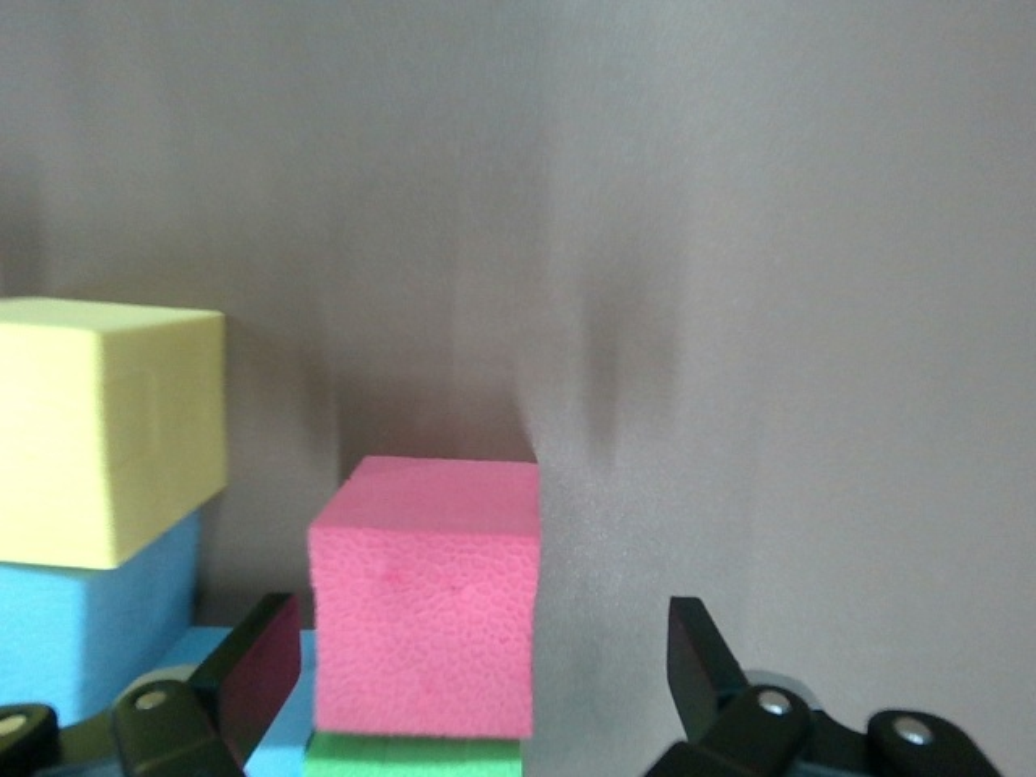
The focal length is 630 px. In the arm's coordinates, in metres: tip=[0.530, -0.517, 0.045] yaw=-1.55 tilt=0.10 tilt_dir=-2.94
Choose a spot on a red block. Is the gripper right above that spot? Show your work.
Red block: at (424, 591)
Going straight down, the gripper lands at: (483, 632)
Gap right in the image ≈ -0.013 m
Gap up in the image ≈ 0.021 m
Image right, in the arm's axes = (cos(yaw), sin(yaw)) = (cos(-1.55), sin(-1.55)) = (0.021, -1.000)
Image up, in the arm's axes = (-sin(yaw), cos(yaw)) = (1.000, 0.021)
Move = gap right * image right + gap up * image up = -0.013 * (0.021, -1.000) + 0.021 * (1.000, 0.021) = (0.021, 0.013) m
New position = tip + move = (0.530, -0.517) + (0.021, 0.013) = (0.551, -0.504) m
Distance to move = sqrt(0.021^2 + 0.013^2) = 0.025 m
Lined up (within 0.02 m)? 0.025 >= 0.02, so no
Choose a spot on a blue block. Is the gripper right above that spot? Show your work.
Blue block: at (89, 614)
Going straight down, the gripper lands at: (483, 632)
Gap right in the image ≈ -0.100 m
Gap up in the image ≈ 0.009 m
Image right, in the arm's axes = (cos(yaw), sin(yaw)) = (cos(-1.55), sin(-1.55)) = (0.021, -1.000)
Image up, in the arm's axes = (-sin(yaw), cos(yaw)) = (1.000, 0.021)
Move = gap right * image right + gap up * image up = -0.100 * (0.021, -1.000) + 0.009 * (1.000, 0.021) = (0.007, 0.100) m
New position = tip + move = (0.530, -0.517) + (0.007, 0.100) = (0.537, -0.417) m
Distance to move = sqrt(0.007^2 + 0.100^2) = 0.100 m
Lined up (within 0.02 m)? 0.100 >= 0.02, so no
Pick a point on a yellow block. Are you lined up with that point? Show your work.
Yellow block: at (106, 431)
Going straight down, the gripper lands at: (483, 632)
Gap right in the image ≈ -0.089 m
Gap up in the image ≈ 0.058 m
Image right, in the arm's axes = (cos(yaw), sin(yaw)) = (cos(-1.55), sin(-1.55)) = (0.021, -1.000)
Image up, in the arm's axes = (-sin(yaw), cos(yaw)) = (1.000, 0.021)
Move = gap right * image right + gap up * image up = -0.089 * (0.021, -1.000) + 0.058 * (1.000, 0.021) = (0.056, 0.090) m
New position = tip + move = (0.530, -0.517) + (0.056, 0.090) = (0.586, -0.427) m
Distance to move = sqrt(0.056^2 + 0.090^2) = 0.106 m
Lined up (within 0.02 m)? 0.106 >= 0.02, so no
